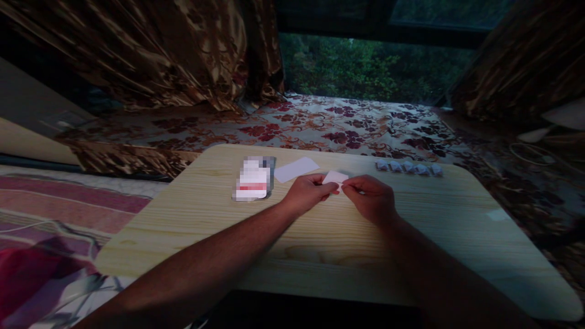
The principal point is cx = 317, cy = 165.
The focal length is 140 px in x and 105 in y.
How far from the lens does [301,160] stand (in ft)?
1.367

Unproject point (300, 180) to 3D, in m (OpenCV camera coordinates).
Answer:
(-0.032, 0.039, 0.280)

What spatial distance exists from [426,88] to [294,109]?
6931 mm

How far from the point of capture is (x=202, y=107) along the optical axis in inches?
37.52

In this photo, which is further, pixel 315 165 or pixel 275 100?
pixel 275 100

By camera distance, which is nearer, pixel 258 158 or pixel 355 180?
pixel 355 180

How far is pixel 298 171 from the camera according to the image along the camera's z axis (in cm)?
39.1

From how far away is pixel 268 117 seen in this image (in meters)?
0.914

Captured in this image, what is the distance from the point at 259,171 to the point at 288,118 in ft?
2.334

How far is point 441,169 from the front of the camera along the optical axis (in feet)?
1.412

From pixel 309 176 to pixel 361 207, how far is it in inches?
4.77

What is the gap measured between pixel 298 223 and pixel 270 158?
0.217 metres

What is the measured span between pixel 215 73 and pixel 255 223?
3.759ft

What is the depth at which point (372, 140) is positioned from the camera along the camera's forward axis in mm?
821

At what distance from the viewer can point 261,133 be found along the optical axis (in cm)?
79.9

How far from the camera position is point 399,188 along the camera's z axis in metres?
0.370

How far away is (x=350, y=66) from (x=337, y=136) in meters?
3.405

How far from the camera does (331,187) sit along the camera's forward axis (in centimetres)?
27.1

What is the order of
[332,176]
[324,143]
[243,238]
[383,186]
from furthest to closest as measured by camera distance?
[324,143] > [332,176] > [383,186] > [243,238]

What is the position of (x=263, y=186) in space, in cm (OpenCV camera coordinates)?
(-12.0, 6.3, 32.6)

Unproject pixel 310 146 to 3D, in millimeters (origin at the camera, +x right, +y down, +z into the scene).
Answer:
(-31, -129, 740)

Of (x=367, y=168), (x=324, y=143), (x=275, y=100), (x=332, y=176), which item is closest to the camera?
(x=332, y=176)

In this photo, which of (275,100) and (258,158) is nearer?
(258,158)
